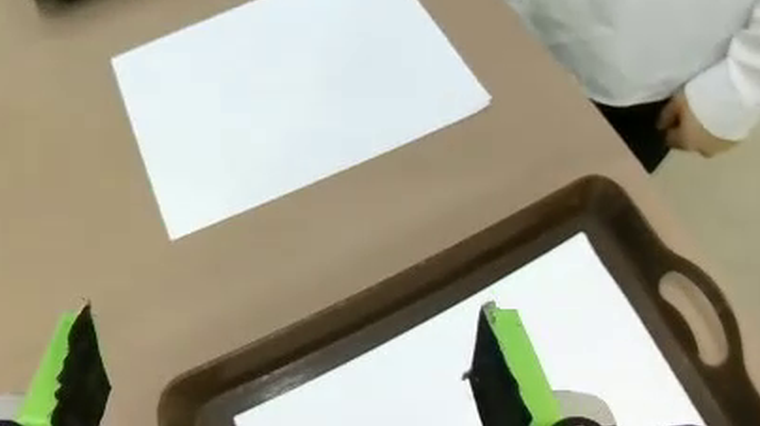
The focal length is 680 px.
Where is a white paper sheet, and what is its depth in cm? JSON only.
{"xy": [325, 74], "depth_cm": 61.4}
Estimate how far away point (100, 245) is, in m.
0.55
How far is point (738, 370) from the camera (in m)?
0.40
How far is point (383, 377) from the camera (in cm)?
45.9
